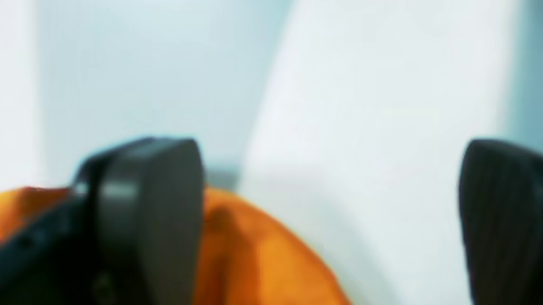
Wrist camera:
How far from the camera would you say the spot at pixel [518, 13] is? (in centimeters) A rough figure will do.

16 cm

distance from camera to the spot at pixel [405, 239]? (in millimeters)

163 mm

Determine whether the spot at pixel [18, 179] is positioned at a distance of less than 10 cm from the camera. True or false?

false

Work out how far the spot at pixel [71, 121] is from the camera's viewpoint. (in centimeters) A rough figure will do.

26 cm

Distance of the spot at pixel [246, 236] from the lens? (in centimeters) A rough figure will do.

17 cm

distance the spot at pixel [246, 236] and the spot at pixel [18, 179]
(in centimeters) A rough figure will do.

16 cm

